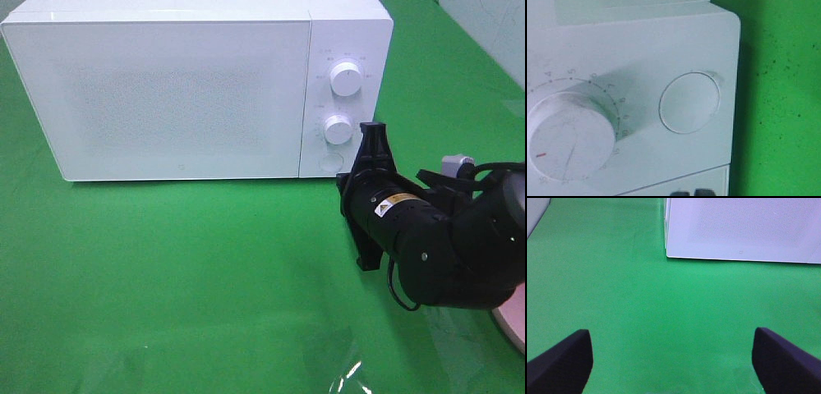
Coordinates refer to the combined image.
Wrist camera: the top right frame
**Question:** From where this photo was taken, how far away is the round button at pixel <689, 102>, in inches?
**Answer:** around 7.7 inches

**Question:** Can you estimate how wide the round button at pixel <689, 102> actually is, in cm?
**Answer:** around 3.5 centimeters

